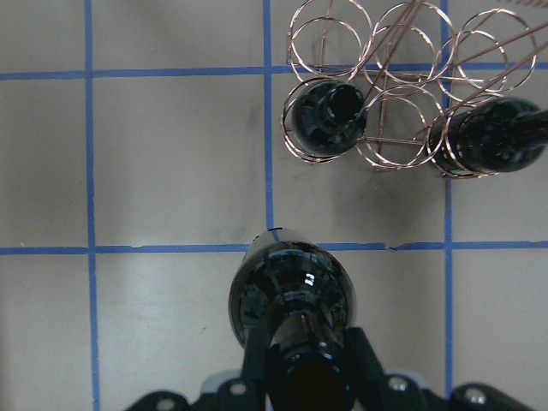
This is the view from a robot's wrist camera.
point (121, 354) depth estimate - 0.543 metres
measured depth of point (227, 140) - 0.533 metres
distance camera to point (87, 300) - 0.542 metres
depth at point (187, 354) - 0.541 metres
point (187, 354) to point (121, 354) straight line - 0.091 metres
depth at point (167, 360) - 0.542 metres
